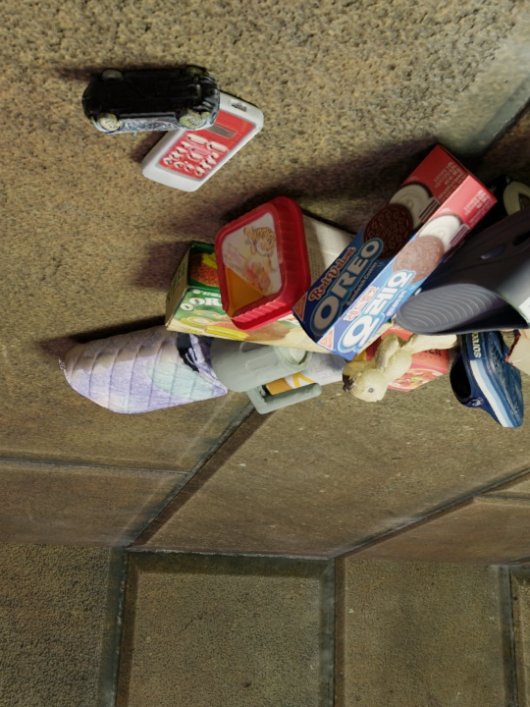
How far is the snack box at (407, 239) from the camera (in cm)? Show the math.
Opposite edges: (468, 169), (314, 342)
True size ≈ 21.0 cm
Size in the image = sqrt((468 - 314)^2 + (342 - 169)^2) = 232 px
Focal length ≈ 900 px
Distance = focal length * true size / size in the image = 900 * 21.0 / 232 = 81.5 cm
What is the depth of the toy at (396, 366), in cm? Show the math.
Opposite edges: (361, 400), (452, 334)
True size ≈ 13.9 cm
Size in the image = sqrt((452 - 361)^2 + (400 - 334)^2) = 112 px
Distance = focal length * true size / size in the image = 900 * 13.9 / 112 = 111.7 cm
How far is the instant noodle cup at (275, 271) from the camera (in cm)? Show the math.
Opposite edges: (324, 222), (236, 327)
True size ≈ 13.8 cm
Size in the image = sqrt((324 - 236)^2 + (327 - 222)^2) = 137 px
Distance = focal length * true size / size in the image = 900 * 13.8 / 137 = 90.7 cm
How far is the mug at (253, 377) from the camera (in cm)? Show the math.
Opposite edges: (214, 373), (320, 386)
True size ≈ 13.7 cm
Size in the image = sqrt((320 - 214)^2 + (386 - 373)^2) = 107 px
Distance = focal length * true size / size in the image = 900 * 13.7 / 107 = 115.2 cm
